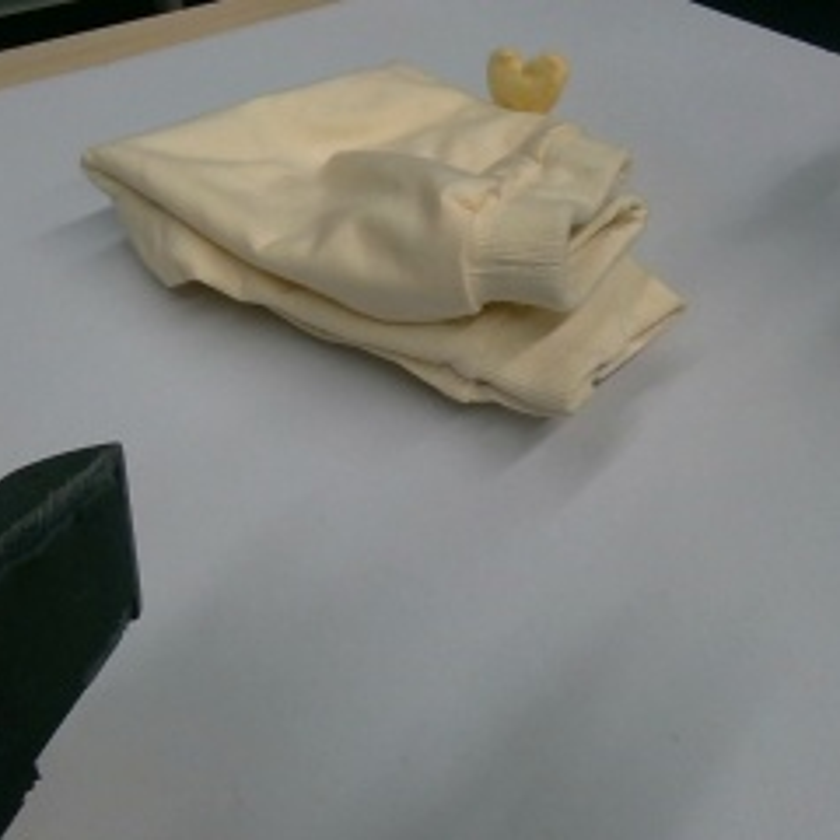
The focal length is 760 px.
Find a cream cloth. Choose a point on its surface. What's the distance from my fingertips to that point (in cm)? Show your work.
Where the fingertips would meet: at (502, 470), depth ~ 11.4 cm
Cream cloth: at (407, 215), depth ~ 22.5 cm
Forward = object depth - fingertip depth = 22.5 - 11.4 = 11.1 cm
Right of the fingertips ~ -1.8 cm
Down from the fingertips ~ -6.8 cm
Straight-line distance = sqrt(forward**2 + right**2 + down**2) = sqrt(11.1**2 + (-1.8)**2 + (-6.8)**2) = 13.1 cm
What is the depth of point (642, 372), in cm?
28.2
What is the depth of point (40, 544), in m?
0.069
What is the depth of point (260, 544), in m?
0.219
